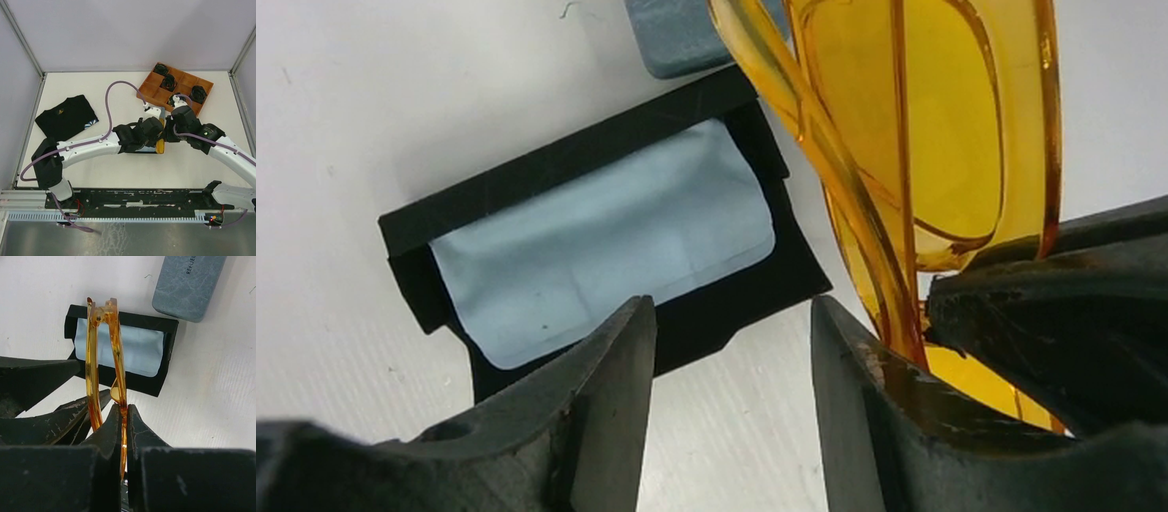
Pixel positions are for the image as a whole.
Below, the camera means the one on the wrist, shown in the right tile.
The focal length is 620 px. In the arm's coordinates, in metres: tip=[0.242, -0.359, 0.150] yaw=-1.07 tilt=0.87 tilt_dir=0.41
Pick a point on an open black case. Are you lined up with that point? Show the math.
Open black case: at (746, 303)
Spot straight below the gripper: (703, 269)
Gap right in the image ≈ 0.017 m
Gap up in the image ≈ -0.014 m
Image right, in the arm's axes = (cos(yaw), sin(yaw)) = (cos(-1.07), sin(-1.07)) = (0.480, -0.877)
Image up, in the arm's axes = (-sin(yaw), cos(yaw)) = (0.877, 0.480)
Move = gap right × image right + gap up × image up = 0.017 × (0.480, -0.877) + (-0.014) × (0.877, 0.480) = (-0.004, -0.022) m
New position = tip + move = (0.242, -0.359) + (-0.004, -0.022) = (0.238, -0.381) m
Length of the move = √((-0.004)² + (-0.022)²) = 0.022 m
Lined up (within 0.02 m)? 0.022 ≥ 0.02, so no
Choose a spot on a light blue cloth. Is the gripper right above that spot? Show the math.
Light blue cloth: at (604, 241)
Spot straight below the gripper: (703, 269)
Gap right in the image ≈ -0.044 m
Gap up in the image ≈ 0.011 m
Image right, in the arm's axes = (cos(yaw), sin(yaw)) = (cos(-1.07), sin(-1.07)) = (0.480, -0.877)
Image up, in the arm's axes = (-sin(yaw), cos(yaw)) = (0.877, 0.480)
Move = gap right × image right + gap up × image up = -0.044 × (0.480, -0.877) + 0.011 × (0.877, 0.480) = (-0.011, 0.044) m
New position = tip + move = (0.242, -0.359) + (-0.011, 0.044) = (0.231, -0.315) m
Length of the move = √((-0.011)² + 0.044²) = 0.045 m
Lined up (within 0.02 m)? 0.045 ≥ 0.02, so no
